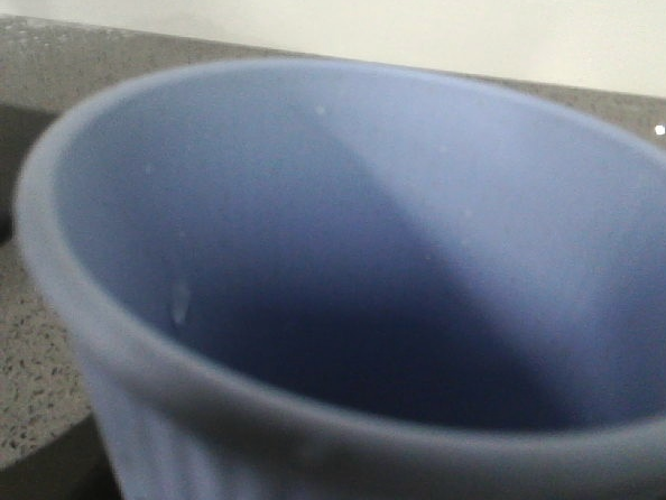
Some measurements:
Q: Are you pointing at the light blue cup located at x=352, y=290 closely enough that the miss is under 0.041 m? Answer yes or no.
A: Yes.
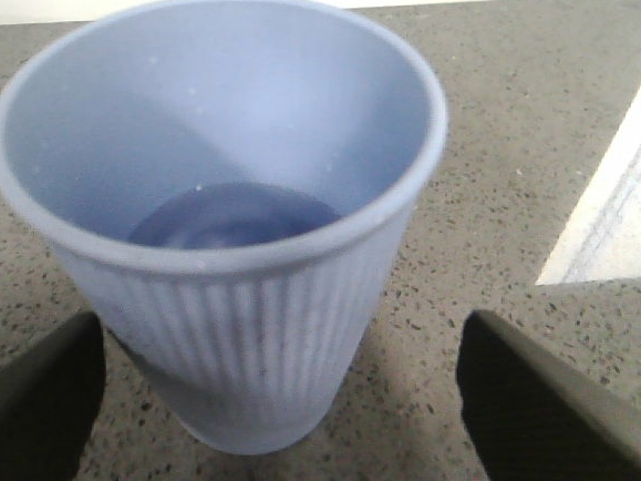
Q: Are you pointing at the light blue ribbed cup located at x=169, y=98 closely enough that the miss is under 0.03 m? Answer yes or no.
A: No.
